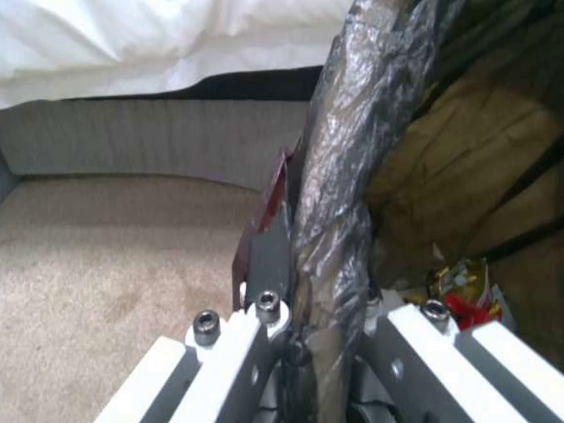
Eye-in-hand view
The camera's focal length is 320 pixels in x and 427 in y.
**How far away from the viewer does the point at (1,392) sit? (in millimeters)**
About 398 millimeters.

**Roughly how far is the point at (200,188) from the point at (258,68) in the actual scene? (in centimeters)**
About 30.7 centimeters.

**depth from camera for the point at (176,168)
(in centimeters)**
About 65.8 centimeters.

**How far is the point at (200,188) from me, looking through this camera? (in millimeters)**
About 663 millimeters.

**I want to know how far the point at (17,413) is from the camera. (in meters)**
About 0.384 meters.

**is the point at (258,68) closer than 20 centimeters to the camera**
No.

